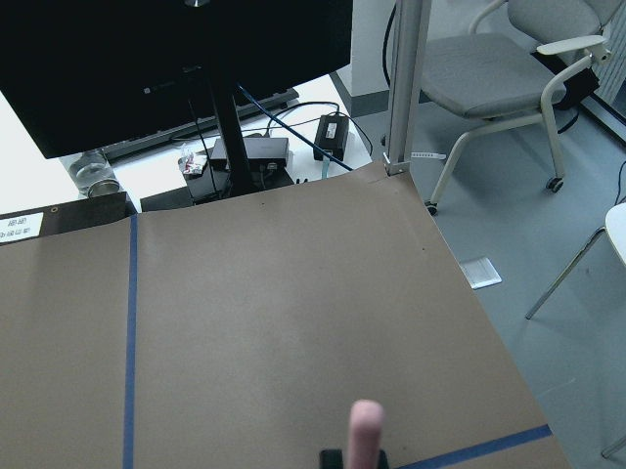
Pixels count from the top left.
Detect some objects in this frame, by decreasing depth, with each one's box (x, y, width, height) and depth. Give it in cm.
gray office chair: [423, 0, 201, 215], 152.7 cm
black power adapter: [314, 114, 35, 47], 86.8 cm
small black box: [210, 137, 79, 34], 83.4 cm
glass jar: [60, 149, 60, 48], 79.9 cm
black monitor: [0, 0, 352, 158], 61.1 cm

